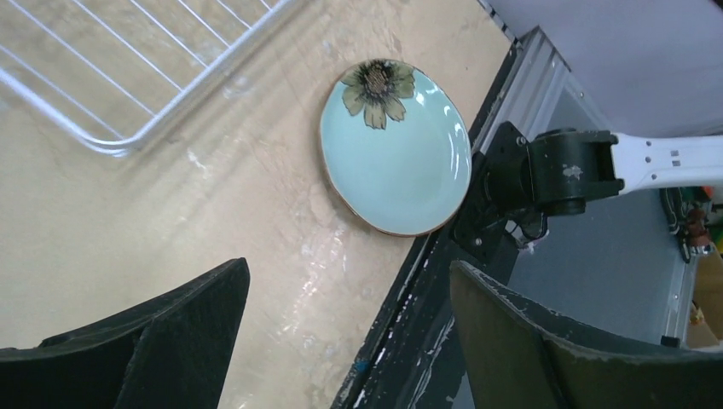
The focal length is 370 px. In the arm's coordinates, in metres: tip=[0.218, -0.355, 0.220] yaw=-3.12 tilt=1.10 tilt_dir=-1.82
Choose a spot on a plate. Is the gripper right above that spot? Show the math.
Plate: pixel (395, 140)
Going straight down, the gripper lands at: (248, 273)
Offset right in the image ≈ 0.153 m
Offset up in the image ≈ 0.152 m
Image right, in the arm's axes = (cos(yaw), sin(yaw)) = (cos(-3.12), sin(-3.12)) = (-1.000, -0.022)
Image up, in the arm's axes = (-sin(yaw), cos(yaw)) = (0.022, -1.000)
Move = offset right × image right + offset up × image up = 0.153 × (-1.000, -0.022) + 0.152 × (0.022, -1.000) = (-0.150, -0.155) m
Target = tip + move = (0.218, -0.355) + (-0.150, -0.155) = (0.068, -0.510) m
Length of the move = √((-0.150)² + (-0.155)²) = 0.216 m
Lined up (within 0.02 m)? 0.216 ≥ 0.02, so no
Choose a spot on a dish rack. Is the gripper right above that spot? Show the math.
Dish rack: pixel (113, 64)
Going straight down, the gripper lands at: (248, 273)
Offset right in the image ≈ -0.119 m
Offset up in the image ≈ 0.167 m
Image right, in the arm's axes = (cos(yaw), sin(yaw)) = (cos(-3.12), sin(-3.12)) = (-1.000, -0.022)
Image up, in the arm's axes = (-sin(yaw), cos(yaw)) = (0.022, -1.000)
Move = offset right × image right + offset up × image up = -0.119 × (-1.000, -0.022) + 0.167 × (0.022, -1.000) = (0.123, -0.164) m
Target = tip + move = (0.218, -0.355) + (0.123, -0.164) = (0.341, -0.519) m
Length of the move = √(0.123² + (-0.164)²) = 0.205 m
Lined up (within 0.02 m)? 0.205 ≥ 0.02, so no
